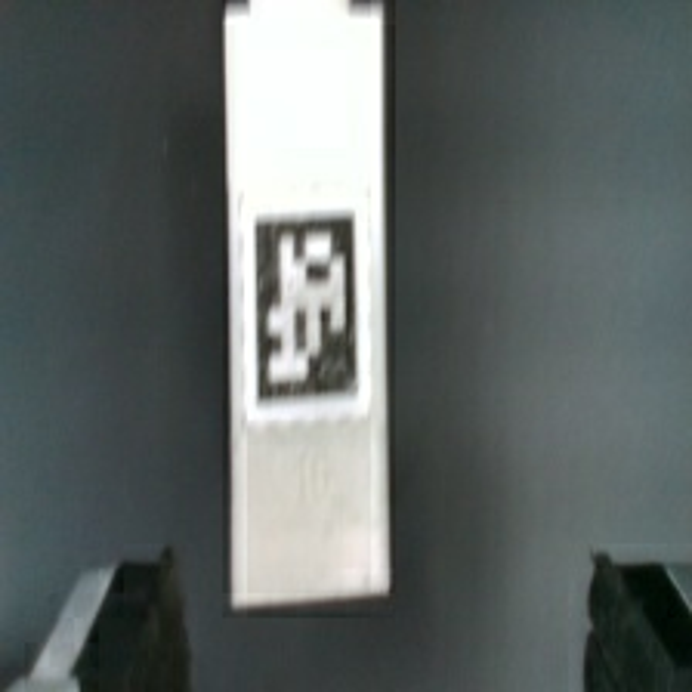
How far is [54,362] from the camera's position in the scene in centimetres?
11.9

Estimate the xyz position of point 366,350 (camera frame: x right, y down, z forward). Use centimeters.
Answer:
(0.3, 0.1, 9.5)

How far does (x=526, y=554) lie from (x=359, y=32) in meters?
0.09

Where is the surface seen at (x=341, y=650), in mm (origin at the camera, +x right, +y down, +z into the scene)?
(-2, 44, 124)

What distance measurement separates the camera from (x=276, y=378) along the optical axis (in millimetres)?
94

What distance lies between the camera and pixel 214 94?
0.403ft

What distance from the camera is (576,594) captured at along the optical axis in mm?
129

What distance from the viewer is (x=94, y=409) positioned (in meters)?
0.12

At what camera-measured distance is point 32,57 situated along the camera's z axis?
119 mm

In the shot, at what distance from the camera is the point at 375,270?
96 mm

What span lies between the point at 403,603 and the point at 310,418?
0.156 ft

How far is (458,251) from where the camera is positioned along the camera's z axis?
12.8 cm

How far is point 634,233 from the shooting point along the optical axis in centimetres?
13.2

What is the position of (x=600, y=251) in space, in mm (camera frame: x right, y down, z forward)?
(67, -13, 131)

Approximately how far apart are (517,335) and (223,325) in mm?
76

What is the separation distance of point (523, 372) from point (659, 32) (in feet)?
0.21

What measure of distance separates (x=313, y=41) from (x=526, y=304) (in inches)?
2.73

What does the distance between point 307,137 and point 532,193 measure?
0.218 feet
